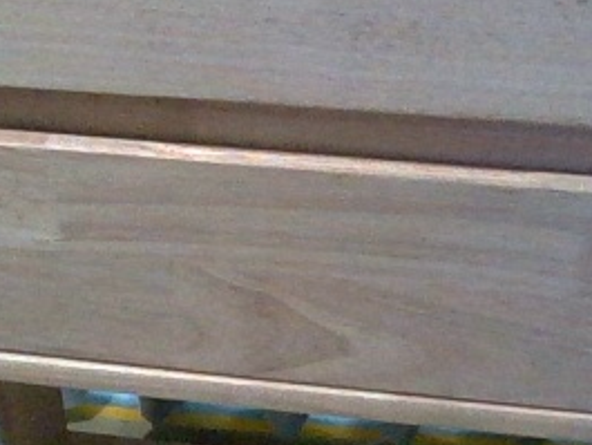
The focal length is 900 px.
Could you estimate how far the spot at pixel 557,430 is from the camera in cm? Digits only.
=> 45.9
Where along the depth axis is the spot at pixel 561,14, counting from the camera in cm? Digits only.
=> 35.6
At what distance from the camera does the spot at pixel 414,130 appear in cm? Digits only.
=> 39.9
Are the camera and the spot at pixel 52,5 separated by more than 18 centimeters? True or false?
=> true
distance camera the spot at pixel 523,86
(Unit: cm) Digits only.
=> 37.2
